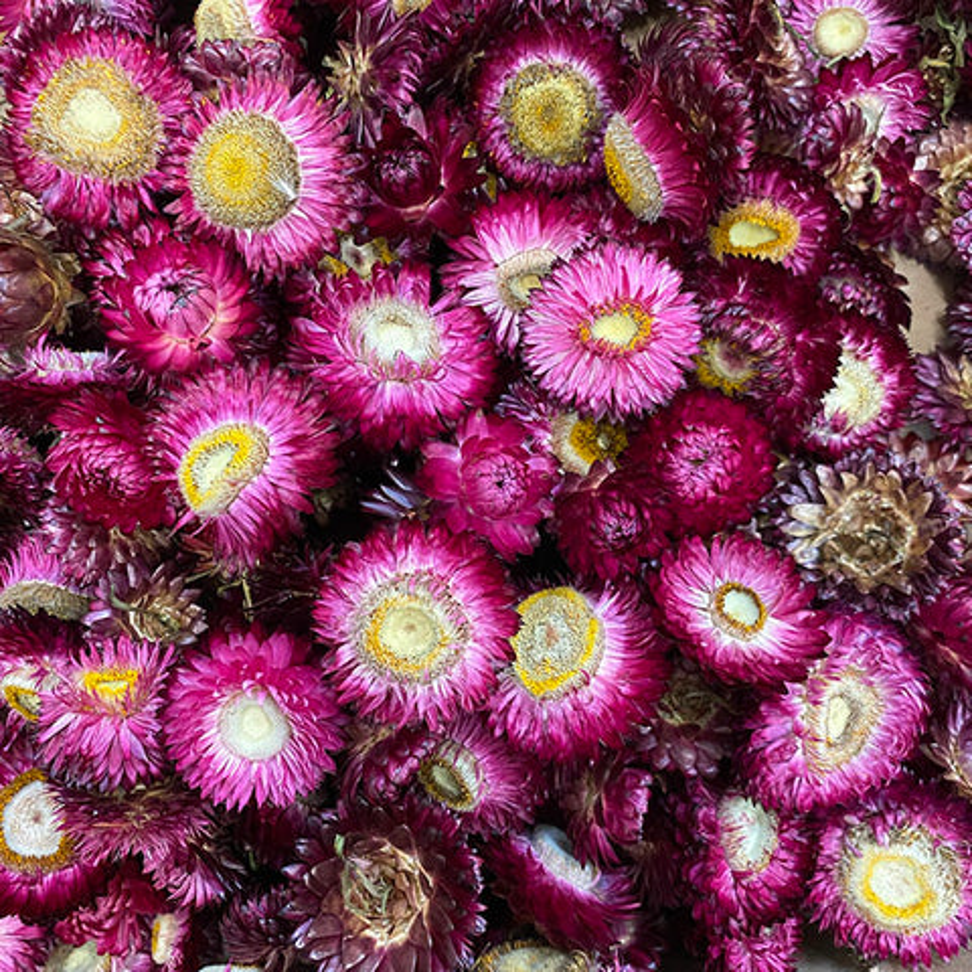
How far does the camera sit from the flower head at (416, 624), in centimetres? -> 29.8 cm
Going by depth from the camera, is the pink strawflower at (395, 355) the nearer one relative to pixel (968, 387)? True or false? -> True
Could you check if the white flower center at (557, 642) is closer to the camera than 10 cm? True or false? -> False
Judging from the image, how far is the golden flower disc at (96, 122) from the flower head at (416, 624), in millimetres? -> 114 mm
